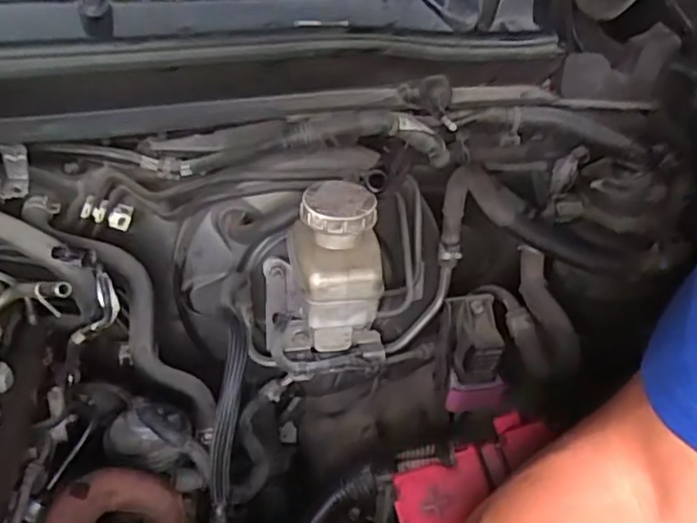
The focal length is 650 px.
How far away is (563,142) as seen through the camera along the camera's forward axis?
25.72 inches

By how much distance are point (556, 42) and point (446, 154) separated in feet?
0.441

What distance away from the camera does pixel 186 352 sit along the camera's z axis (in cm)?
72.3

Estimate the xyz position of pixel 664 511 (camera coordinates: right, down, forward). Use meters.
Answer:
(0.129, 0.102, 0.269)

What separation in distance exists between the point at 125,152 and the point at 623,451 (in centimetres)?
45.3

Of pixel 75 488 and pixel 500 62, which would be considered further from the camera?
pixel 500 62

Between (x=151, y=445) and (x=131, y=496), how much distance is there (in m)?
0.081

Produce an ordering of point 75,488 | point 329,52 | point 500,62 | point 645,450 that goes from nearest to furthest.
point 645,450
point 75,488
point 329,52
point 500,62

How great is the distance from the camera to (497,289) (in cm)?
60.0

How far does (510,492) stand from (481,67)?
39.9 centimetres

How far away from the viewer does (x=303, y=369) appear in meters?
0.580

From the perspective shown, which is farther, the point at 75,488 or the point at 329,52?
the point at 329,52

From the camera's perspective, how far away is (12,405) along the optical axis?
1.467 ft

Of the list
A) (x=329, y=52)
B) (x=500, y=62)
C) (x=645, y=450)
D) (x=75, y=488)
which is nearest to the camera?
(x=645, y=450)

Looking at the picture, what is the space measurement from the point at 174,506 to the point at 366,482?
0.519 ft

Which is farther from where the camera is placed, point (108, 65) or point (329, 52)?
point (329, 52)

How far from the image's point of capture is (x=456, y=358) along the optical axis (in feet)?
1.930

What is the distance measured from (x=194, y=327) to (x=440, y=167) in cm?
27.8

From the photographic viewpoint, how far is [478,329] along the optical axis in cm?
58.3

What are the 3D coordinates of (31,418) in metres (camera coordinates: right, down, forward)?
(-0.227, 0.113, 0.467)

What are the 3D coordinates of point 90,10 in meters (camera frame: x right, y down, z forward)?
(-0.187, -0.182, 0.470)

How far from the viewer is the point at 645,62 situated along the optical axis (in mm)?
607

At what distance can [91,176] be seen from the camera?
62.7 centimetres
